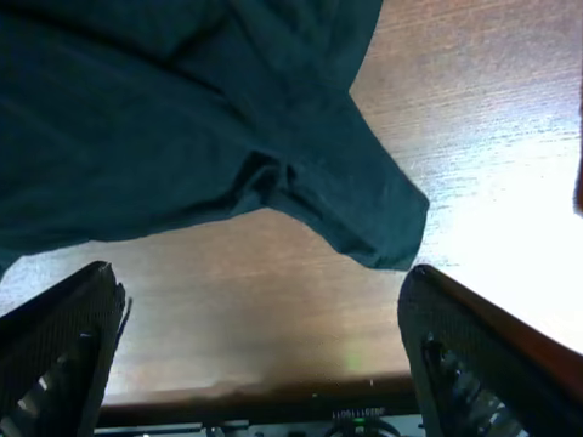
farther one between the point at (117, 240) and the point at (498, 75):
the point at (117, 240)
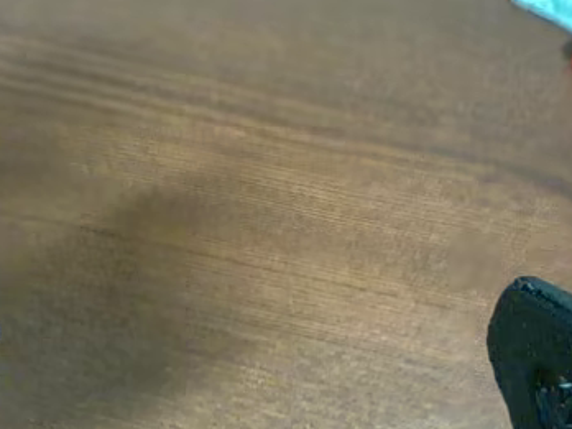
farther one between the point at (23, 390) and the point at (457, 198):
the point at (457, 198)
